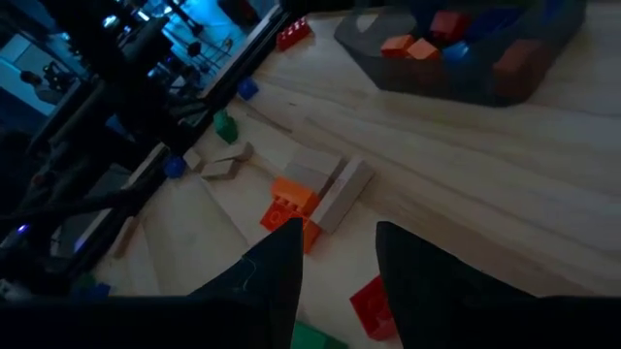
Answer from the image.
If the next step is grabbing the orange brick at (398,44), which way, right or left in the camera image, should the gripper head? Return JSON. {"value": "right"}
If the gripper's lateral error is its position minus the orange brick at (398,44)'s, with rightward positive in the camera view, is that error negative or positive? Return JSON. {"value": "negative"}
